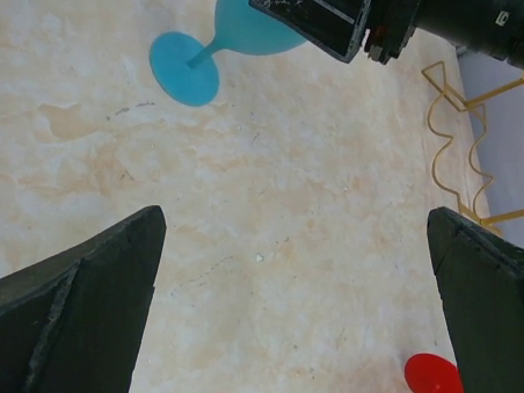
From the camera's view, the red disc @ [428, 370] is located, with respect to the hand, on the right.
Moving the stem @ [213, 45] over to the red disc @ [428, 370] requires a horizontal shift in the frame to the right.
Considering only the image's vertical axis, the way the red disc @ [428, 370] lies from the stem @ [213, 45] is down.
